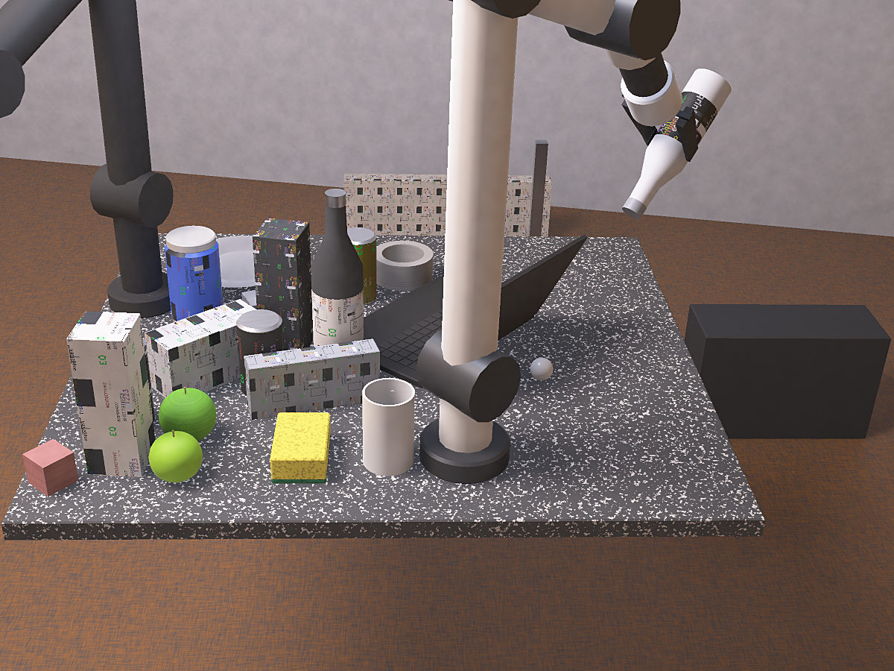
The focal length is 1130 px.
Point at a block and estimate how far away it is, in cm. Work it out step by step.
Location: (50, 467)
Opposite edges: (27, 479), (74, 455)
Size in pixels = sqrt((74 - 27)^2 + (479 - 455)^2) = 53 px
Real size ≈ 6.9 cm
Depth = focal length * real size / size in pixels = 1130 * 6.9 / 53 = 147.1 cm
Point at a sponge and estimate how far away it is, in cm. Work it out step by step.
Location: (300, 448)
Opposite edges: (272, 448), (328, 448)
Size in pixels = 328 - 272 = 56 px
Real size ≈ 7.5 cm
Depth = focal length * real size / size in pixels = 1130 * 7.5 / 56 = 151.3 cm
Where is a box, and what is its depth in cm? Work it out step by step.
Location: (310, 378)
Opposite edges: (245, 388), (379, 370)
Size in pixels = sqrt((379 - 245)^2 + (388 - 370)^2) = 135 px
Real size ≈ 19.5 cm
Depth = focal length * real size / size in pixels = 1130 * 19.5 / 135 = 163.2 cm
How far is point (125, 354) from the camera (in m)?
1.404
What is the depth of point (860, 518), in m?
2.744
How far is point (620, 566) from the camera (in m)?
2.565
